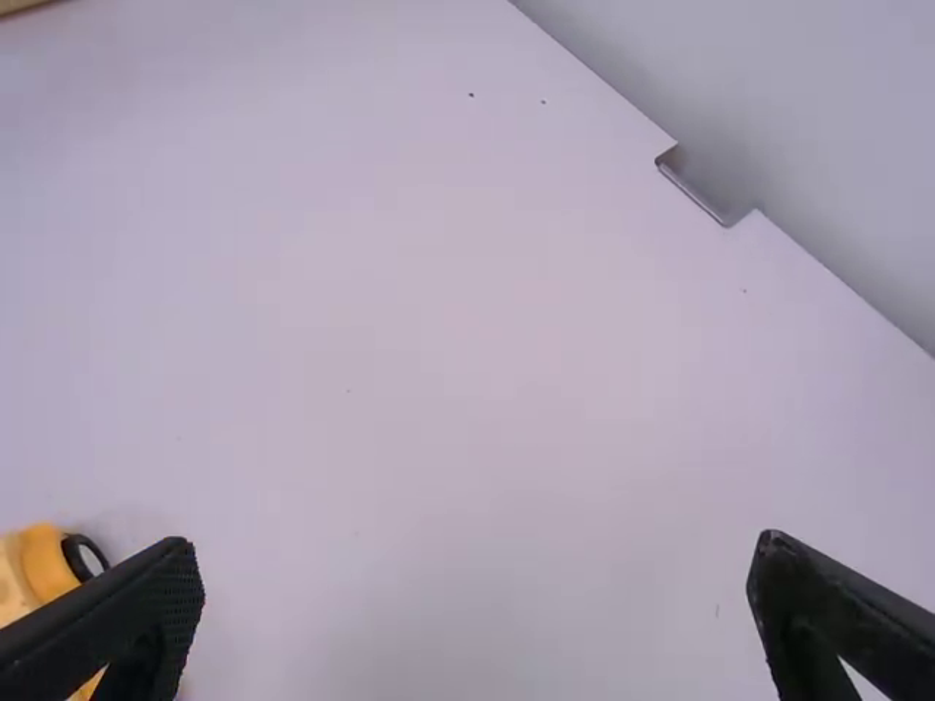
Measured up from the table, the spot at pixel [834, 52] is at 3.2in.
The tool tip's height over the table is 6.3in.
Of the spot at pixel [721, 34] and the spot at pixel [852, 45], the spot at pixel [721, 34] is lower.
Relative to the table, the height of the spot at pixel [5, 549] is 1.1in.
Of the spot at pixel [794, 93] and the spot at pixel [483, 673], the spot at pixel [794, 93] is higher.
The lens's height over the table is 10.2in.
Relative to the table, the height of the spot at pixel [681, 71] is 0.9in.
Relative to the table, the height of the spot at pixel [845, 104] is 2.6in.
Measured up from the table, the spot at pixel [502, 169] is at 0.0in.
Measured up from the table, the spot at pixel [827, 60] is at 3.0in.
